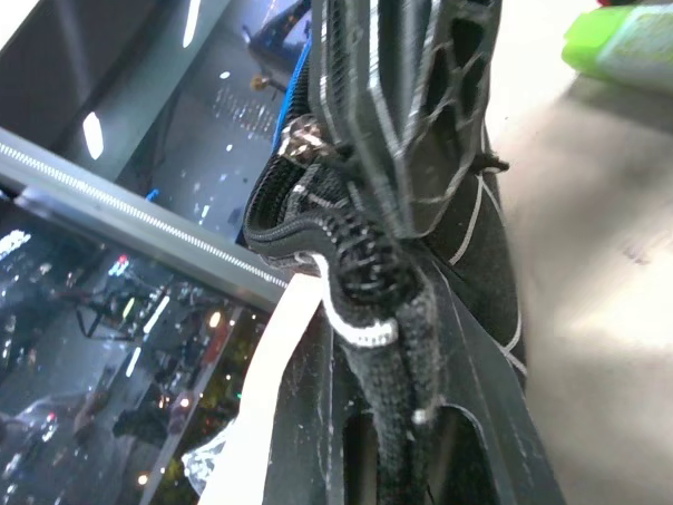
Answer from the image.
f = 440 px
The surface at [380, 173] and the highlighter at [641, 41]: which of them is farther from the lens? the highlighter at [641, 41]
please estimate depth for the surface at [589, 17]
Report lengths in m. roughly 0.179 m
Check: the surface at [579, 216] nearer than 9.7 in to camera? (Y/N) Y
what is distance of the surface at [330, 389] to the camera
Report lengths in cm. roughly 6.4 cm
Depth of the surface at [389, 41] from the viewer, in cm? roughly 6.6 cm
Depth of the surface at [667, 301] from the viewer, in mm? roughly 103 mm
